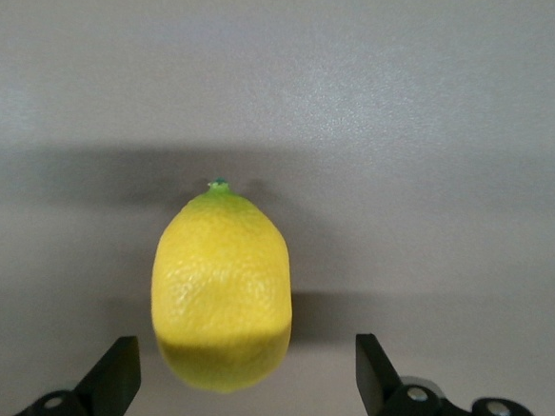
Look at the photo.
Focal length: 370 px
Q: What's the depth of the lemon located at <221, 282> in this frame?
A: Its depth is about 13.9 cm.
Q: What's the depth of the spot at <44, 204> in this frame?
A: Its depth is about 18.7 cm.
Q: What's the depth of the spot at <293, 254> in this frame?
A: Its depth is about 19.4 cm.
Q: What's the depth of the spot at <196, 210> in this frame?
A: Its depth is about 15.6 cm.
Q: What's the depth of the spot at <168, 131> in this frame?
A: Its depth is about 18.1 cm.
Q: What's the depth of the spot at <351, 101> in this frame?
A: Its depth is about 18.0 cm.
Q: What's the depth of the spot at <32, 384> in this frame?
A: Approximately 20.6 cm.
